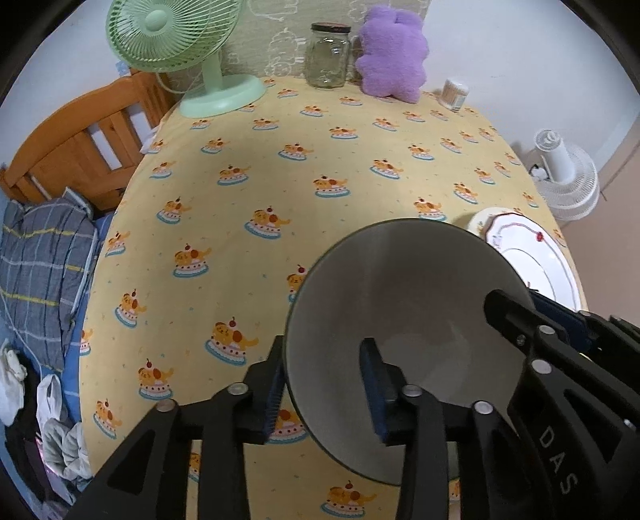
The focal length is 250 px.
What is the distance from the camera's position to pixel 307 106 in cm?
33.2

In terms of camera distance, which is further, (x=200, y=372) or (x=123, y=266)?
(x=123, y=266)

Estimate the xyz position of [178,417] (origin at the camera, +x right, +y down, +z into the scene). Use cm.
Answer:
(-4.7, 4.5, 6.0)

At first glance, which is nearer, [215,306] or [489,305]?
[489,305]

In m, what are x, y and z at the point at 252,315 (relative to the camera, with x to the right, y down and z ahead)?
(-0.058, 0.030, 0.195)

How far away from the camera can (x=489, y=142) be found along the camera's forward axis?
35.8 centimetres

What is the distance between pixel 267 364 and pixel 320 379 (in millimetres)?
28

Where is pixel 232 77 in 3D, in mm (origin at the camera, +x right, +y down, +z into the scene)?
(-183, -408, 348)

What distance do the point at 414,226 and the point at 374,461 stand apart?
0.375 feet

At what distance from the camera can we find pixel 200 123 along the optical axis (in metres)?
0.302

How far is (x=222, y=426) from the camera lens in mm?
56

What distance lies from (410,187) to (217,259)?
0.229m

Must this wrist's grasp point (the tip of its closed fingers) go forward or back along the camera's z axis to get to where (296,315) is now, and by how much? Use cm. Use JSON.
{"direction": "back", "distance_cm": 2.7}

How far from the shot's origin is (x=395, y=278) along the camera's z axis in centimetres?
13.4

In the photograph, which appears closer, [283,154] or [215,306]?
[215,306]

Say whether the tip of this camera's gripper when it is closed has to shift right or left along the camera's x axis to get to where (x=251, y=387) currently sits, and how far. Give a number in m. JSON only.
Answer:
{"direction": "left", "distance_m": 0.025}

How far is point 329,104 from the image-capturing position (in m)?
0.339

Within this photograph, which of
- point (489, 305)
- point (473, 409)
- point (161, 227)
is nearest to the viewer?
point (473, 409)

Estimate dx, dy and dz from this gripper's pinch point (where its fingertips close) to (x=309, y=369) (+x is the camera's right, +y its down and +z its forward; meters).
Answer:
(-0.005, 0.005, -0.028)

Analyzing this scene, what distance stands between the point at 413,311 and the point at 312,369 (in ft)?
0.232

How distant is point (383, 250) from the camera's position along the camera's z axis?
126mm

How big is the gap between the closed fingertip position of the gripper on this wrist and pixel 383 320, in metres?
0.038

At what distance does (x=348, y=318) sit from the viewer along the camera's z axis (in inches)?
5.09

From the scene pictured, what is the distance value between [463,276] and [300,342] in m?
0.095

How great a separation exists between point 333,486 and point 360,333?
0.438 ft

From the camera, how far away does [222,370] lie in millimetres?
175

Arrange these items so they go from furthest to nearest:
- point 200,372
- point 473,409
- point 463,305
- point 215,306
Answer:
point 215,306 > point 200,372 > point 463,305 > point 473,409
